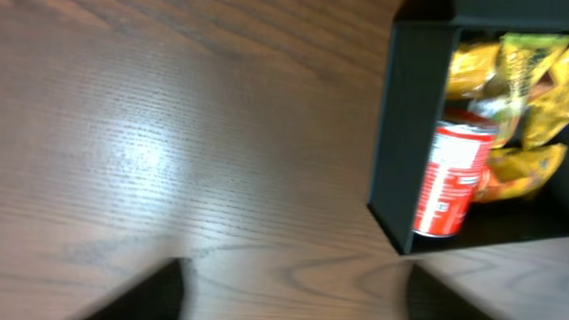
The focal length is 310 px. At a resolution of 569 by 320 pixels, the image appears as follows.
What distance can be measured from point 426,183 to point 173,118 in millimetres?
220

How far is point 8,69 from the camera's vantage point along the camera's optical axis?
23.3 centimetres

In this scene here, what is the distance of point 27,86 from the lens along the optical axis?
9.44 inches

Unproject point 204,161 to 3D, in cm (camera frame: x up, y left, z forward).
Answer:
(-0.1, 7.3, 28.6)

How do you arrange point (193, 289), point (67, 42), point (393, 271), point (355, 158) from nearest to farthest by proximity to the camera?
point (67, 42), point (355, 158), point (193, 289), point (393, 271)

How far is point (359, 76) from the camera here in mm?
273

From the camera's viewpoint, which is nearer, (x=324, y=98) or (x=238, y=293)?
(x=324, y=98)

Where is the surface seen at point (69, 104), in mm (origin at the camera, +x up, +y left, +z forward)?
(44, 171, 250)

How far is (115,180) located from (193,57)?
13.2 cm

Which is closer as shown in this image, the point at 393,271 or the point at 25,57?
the point at 25,57

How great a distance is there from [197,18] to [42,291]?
1.027 ft

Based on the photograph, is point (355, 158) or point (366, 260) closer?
point (355, 158)

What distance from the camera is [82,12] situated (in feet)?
0.739

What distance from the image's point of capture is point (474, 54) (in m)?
0.242

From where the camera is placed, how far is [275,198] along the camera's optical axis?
31.4cm

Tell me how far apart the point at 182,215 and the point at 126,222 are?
53 mm

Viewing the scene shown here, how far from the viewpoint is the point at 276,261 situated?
0.348 metres

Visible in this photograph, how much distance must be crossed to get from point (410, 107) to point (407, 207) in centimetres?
8.0

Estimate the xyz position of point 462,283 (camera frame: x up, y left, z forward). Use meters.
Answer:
(-0.169, -0.244, 0.415)

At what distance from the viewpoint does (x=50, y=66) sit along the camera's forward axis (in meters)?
0.236

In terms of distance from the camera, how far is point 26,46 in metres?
0.229

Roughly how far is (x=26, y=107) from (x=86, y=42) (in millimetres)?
73

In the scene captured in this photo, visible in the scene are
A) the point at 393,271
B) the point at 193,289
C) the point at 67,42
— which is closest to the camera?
the point at 67,42
